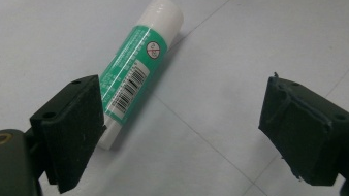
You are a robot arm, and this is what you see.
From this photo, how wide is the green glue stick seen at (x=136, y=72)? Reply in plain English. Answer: Around 0.023 m across.
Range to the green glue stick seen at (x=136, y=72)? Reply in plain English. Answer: Roughly 0.123 m.
